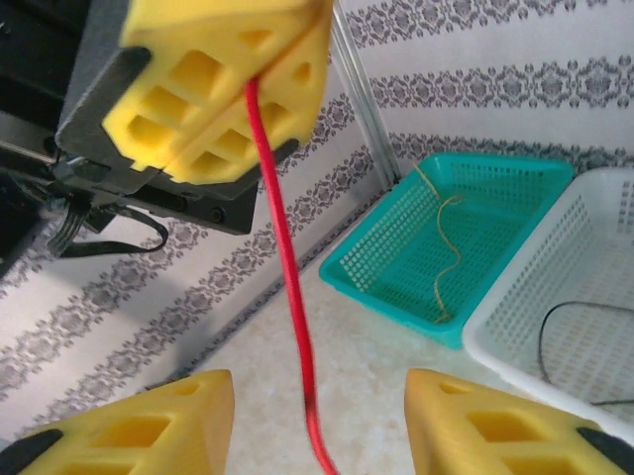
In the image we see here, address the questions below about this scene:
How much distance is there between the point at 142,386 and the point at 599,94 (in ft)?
2.92

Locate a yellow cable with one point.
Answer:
(446, 238)

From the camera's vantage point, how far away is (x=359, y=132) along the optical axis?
2.965ft

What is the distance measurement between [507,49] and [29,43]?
63.9 centimetres

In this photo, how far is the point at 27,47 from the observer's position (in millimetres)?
106

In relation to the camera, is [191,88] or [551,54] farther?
[551,54]

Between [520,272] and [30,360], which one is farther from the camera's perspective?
[30,360]

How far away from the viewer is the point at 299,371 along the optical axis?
635 mm

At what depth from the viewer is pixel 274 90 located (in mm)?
88

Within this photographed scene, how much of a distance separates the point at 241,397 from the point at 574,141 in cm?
66.8

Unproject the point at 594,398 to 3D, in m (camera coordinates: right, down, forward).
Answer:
(0.306, 0.173, 0.425)

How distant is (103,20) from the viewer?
82 millimetres

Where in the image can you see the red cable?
[282,248]

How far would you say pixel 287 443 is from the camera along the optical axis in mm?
549

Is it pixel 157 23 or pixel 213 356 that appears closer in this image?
pixel 157 23

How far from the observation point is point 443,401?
7.4 cm

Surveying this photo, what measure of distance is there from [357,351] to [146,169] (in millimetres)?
557

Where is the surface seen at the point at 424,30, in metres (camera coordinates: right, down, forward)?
(0.182, -0.360, 0.657)

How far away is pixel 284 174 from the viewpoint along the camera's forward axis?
822 millimetres

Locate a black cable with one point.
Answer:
[546, 317]
